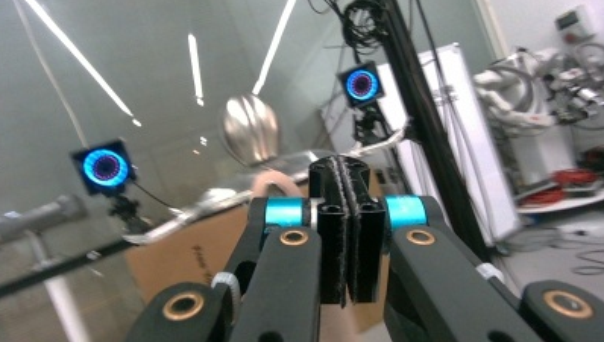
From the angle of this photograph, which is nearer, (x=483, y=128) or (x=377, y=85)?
(x=377, y=85)

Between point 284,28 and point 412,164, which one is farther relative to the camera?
point 284,28

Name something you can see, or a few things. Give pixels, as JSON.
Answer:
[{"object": "pale handle", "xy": [273, 183]}]

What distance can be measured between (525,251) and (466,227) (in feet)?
4.044

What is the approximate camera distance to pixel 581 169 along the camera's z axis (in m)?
2.474

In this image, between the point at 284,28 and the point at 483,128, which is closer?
the point at 483,128

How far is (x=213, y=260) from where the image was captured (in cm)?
171.7

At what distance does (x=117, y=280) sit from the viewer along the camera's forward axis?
91.48 inches

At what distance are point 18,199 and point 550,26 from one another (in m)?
4.178

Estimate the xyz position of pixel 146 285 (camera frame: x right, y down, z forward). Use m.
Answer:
(-0.757, 0.555, 1.596)

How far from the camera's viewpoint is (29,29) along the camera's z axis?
2202 millimetres

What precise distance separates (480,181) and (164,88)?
2.331 m

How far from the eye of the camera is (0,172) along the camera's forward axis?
2.081 meters

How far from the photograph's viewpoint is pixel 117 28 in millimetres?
2366

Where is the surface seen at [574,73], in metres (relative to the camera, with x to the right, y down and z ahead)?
(2.087, -0.744, 2.511)

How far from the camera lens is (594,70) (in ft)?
8.323

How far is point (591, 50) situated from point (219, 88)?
2.944m

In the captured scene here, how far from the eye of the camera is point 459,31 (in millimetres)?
2955
